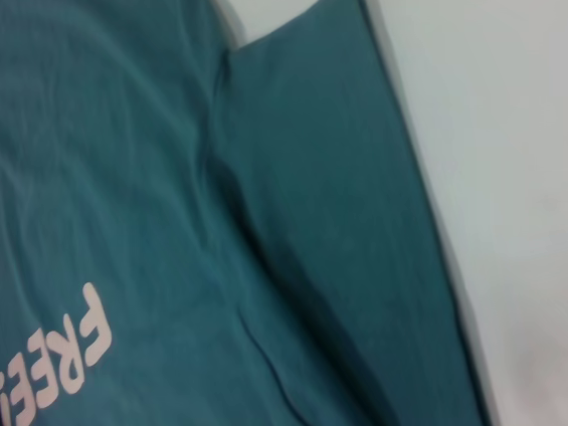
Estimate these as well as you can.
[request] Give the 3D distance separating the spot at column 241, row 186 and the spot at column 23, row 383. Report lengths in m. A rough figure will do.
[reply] 0.27
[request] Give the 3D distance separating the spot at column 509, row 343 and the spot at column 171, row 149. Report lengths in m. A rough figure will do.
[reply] 0.21
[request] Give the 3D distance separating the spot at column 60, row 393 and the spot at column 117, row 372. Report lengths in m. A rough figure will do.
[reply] 0.07
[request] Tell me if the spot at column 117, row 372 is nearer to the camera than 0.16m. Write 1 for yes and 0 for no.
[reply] 0
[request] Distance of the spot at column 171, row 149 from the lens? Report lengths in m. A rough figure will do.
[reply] 0.34
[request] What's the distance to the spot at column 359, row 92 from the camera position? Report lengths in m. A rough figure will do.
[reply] 0.25
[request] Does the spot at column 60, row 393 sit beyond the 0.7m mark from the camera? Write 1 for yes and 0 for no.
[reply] 0
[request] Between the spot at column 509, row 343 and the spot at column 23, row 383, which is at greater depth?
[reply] spot at column 23, row 383
